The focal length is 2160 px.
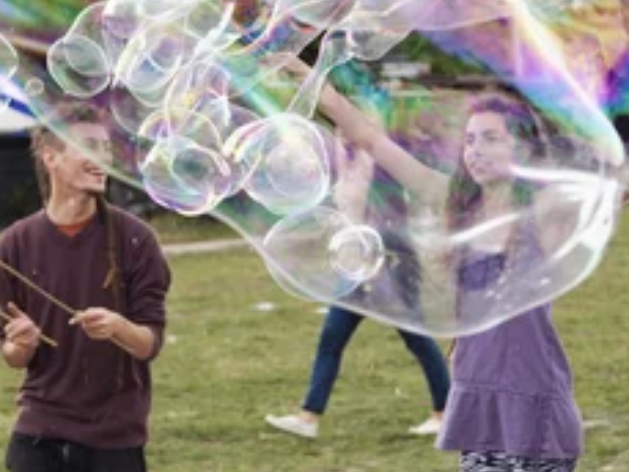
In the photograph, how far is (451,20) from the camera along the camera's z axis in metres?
5.31

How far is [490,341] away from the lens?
579 centimetres

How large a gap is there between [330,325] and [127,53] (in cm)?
522

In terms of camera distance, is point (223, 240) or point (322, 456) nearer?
point (322, 456)

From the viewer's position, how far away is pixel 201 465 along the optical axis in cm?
1013

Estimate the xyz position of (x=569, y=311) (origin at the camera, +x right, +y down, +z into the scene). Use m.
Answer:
(1.99, 0.59, 16.89)

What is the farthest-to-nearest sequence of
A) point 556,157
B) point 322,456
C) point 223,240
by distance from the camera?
point 223,240, point 322,456, point 556,157

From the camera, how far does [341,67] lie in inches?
210

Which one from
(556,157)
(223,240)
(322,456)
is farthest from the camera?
(223,240)

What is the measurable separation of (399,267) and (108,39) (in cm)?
92

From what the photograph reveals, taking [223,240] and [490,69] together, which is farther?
[223,240]

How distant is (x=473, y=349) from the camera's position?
5.83 m

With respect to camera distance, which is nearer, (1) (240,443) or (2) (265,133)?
(2) (265,133)

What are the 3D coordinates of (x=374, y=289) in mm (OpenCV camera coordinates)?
(147, 130, 5278)

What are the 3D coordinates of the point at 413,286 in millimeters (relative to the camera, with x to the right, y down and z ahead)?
(240, 123, 5255)

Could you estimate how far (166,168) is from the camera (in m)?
5.31

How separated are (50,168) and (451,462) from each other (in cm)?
449

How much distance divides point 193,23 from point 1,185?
34731mm

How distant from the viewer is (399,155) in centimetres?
535

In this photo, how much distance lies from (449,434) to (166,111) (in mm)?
1162

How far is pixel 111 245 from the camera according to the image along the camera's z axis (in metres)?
5.67

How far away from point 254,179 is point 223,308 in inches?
534

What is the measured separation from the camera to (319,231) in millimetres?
5336
